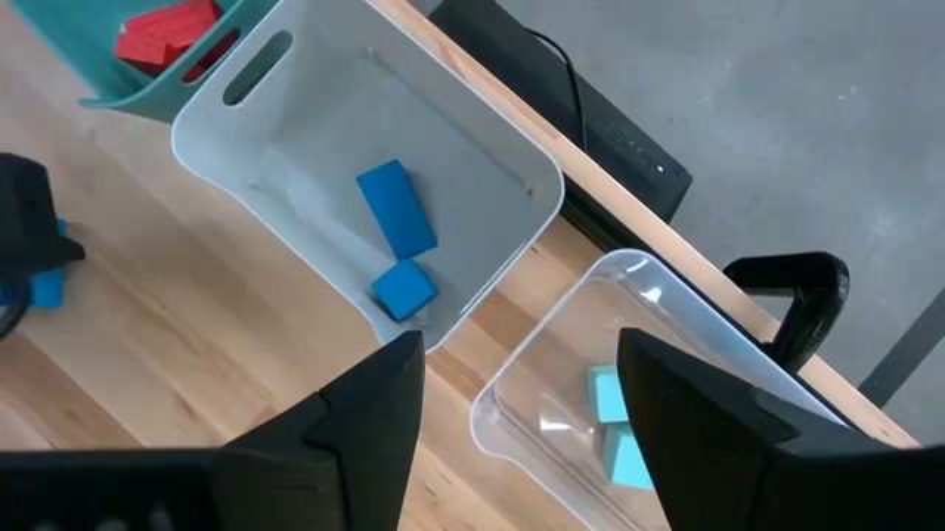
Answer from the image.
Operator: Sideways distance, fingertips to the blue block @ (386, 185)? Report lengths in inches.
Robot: 3 inches left
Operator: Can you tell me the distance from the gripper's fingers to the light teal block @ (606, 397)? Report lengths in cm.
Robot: 21 centimeters
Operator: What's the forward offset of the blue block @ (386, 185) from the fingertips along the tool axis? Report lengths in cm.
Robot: 22 centimeters
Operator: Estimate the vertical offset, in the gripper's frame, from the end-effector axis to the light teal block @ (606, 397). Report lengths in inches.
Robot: 5 inches down
